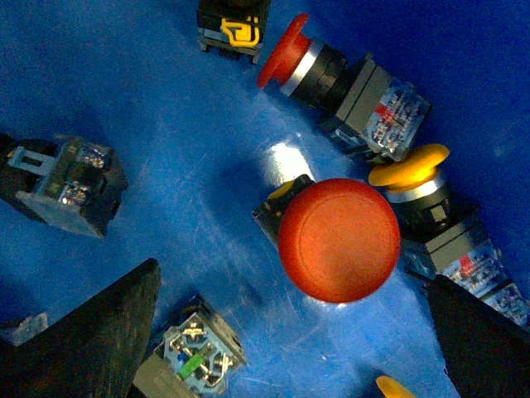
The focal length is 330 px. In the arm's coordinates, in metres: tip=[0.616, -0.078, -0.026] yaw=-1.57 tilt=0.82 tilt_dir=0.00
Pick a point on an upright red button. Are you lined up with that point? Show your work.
Upright red button: pixel (339, 239)
Spot straight below the gripper: (293, 273)
Gap right in the picture ≈ 0.011 m
Gap up in the picture ≈ 0.009 m
Picture right, in the arm's axes = (cos(yaw), sin(yaw)) = (cos(-1.57), sin(-1.57)) = (0.001, -1.000)
Picture up, in the arm's axes = (-sin(yaw), cos(yaw)) = (1.000, 0.001)
Move = gap right × picture right + gap up × picture up = 0.011 × (0.001, -1.000) + 0.009 × (1.000, 0.001) = (0.009, -0.011) m
New position = tip + move = (0.616, -0.078) + (0.009, -0.011) = (0.625, -0.089) m
Length of the move = √(0.009² + (-0.011)²) = 0.014 m
Lined up (within 0.02 m)? 0.014 < 0.02, so yes
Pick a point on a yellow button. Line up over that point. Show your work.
Yellow button: pixel (410, 166)
Spot straight below the gripper: (293, 273)
Gap right in the picture ≈ 0.054 m
Gap up in the picture ≈ 0.049 m
Picture right, in the arm's axes = (cos(yaw), sin(yaw)) = (cos(-1.57), sin(-1.57)) = (0.001, -1.000)
Picture up, in the arm's axes = (-sin(yaw), cos(yaw)) = (1.000, 0.001)
Move = gap right × picture right + gap up × picture up = 0.054 × (0.001, -1.000) + 0.049 × (1.000, 0.001) = (0.049, -0.054) m
New position = tip + move = (0.616, -0.078) + (0.049, -0.054) = (0.665, -0.132) m
Length of the move = √(0.049² + (-0.054)²) = 0.073 m
Lined up before moving (within 0.02 m)? 0.073 ≥ 0.02, so no
